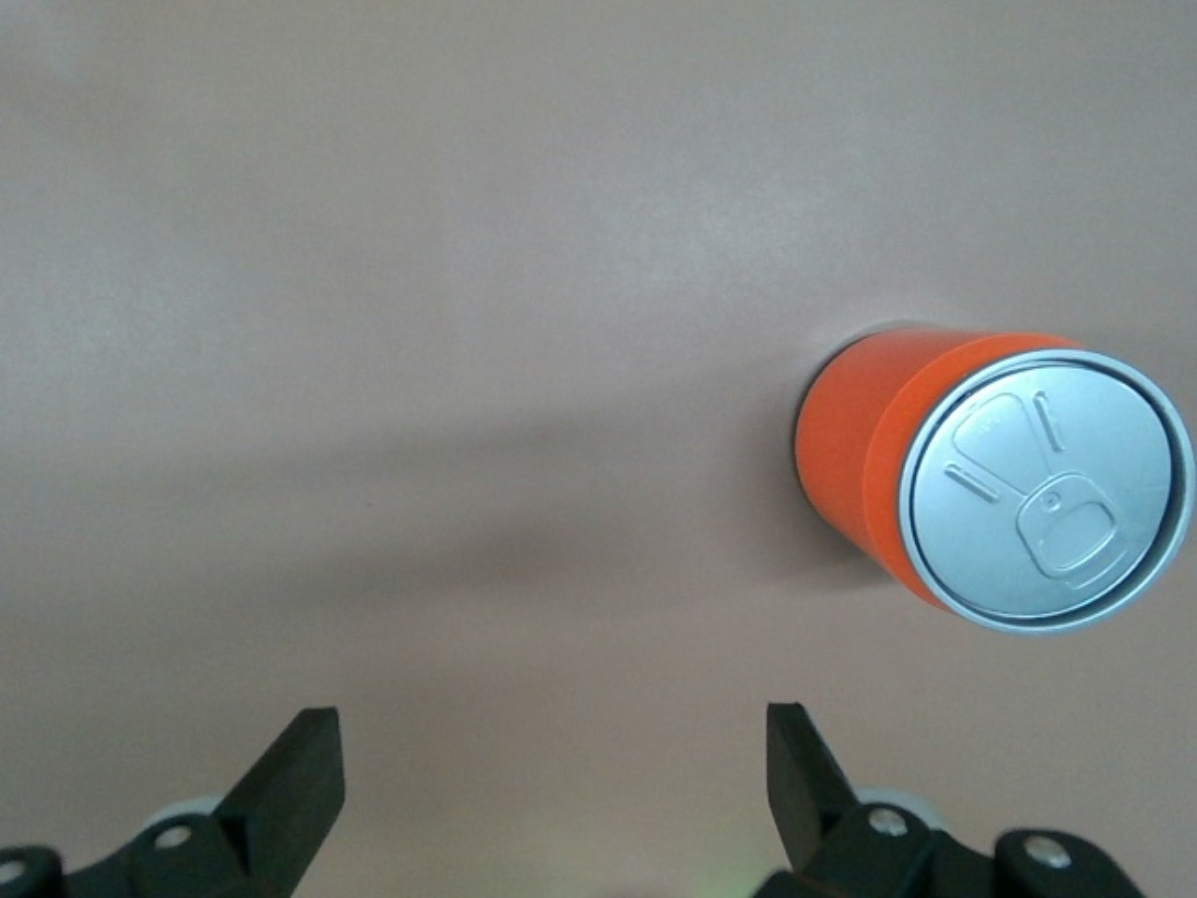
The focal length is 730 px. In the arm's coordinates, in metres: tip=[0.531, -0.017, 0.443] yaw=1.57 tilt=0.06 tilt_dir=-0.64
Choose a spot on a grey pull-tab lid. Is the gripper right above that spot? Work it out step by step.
Grey pull-tab lid: at (1046, 487)
Where the gripper would land: (605, 433)
Error right in the image ≈ 0.251 m
Error up in the image ≈ -0.003 m
Image right, in the arm's axes = (cos(yaw), sin(yaw)) = (cos(1.57), sin(1.57)) = (0.001, 1.000)
Image up, in the arm's axes = (-sin(yaw), cos(yaw)) = (-1.000, 0.001)
Move = error right * image right + error up * image up = 0.251 * (0.001, 1.000) + (-0.003) * (-1.000, 0.001) = (0.003, 0.251) m
New position = tip + move = (0.531, -0.017) + (0.003, 0.251) = (0.534, 0.234) m
Distance to move = sqrt(0.003^2 + 0.251^2) = 0.251 m
Lined up (within 0.02 m)? 0.251 >= 0.02, so no
